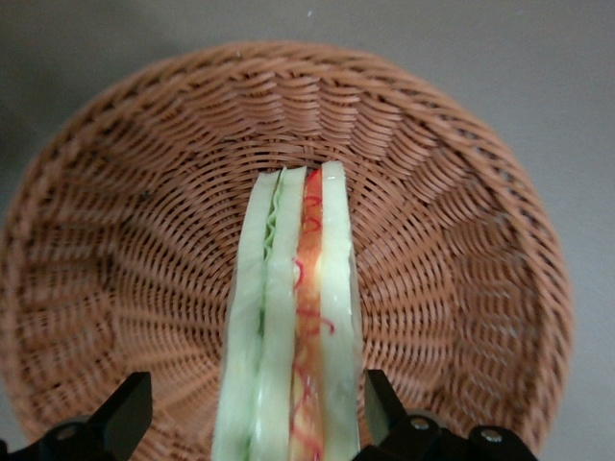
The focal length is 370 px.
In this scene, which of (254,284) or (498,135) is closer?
(254,284)

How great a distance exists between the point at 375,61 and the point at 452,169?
0.064m

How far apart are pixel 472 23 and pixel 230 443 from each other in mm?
245

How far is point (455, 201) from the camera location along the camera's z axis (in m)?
0.195

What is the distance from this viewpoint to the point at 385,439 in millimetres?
102

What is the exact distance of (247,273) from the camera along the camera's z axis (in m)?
0.164

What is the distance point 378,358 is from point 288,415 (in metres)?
0.109

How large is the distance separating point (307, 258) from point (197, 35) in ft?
0.522

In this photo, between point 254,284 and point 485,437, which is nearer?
point 485,437

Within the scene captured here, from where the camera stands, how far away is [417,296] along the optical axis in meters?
0.221

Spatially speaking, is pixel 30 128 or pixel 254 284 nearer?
pixel 254 284

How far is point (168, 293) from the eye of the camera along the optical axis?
0.736 feet

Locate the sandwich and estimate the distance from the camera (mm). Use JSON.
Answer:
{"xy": [293, 316], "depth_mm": 147}

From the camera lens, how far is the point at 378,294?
224 mm

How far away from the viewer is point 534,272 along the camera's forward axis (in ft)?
0.581

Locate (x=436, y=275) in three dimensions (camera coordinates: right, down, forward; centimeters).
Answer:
(7.4, 2.3, 21.9)

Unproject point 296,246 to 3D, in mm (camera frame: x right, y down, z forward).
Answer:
(-6, 5, 163)

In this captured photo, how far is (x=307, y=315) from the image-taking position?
147 millimetres
